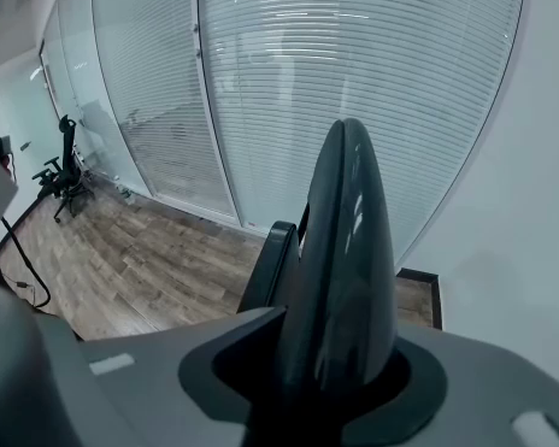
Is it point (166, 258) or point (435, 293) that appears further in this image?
point (166, 258)

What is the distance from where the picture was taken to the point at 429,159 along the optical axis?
0.53 m

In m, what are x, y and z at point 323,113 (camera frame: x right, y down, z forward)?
(0.153, -0.421, 0.616)

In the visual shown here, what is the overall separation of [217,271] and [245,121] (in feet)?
2.96

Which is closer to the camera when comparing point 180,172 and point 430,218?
point 430,218

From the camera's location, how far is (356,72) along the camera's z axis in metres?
0.47

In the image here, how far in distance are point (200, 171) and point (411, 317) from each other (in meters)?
1.61

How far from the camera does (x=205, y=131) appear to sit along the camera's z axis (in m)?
0.92

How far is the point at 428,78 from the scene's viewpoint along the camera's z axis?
1.177ft

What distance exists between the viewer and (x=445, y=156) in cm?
48.5

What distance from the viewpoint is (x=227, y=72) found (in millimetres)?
650

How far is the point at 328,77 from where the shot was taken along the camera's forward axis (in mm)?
518

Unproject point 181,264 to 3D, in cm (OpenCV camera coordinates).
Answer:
(-69.2, 28.2, 123.8)

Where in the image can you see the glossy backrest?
(345, 239)

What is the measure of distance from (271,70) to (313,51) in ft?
0.58

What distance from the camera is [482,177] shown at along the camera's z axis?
1.311ft

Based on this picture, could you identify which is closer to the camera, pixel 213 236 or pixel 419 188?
pixel 419 188

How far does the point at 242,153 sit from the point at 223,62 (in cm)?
43.7
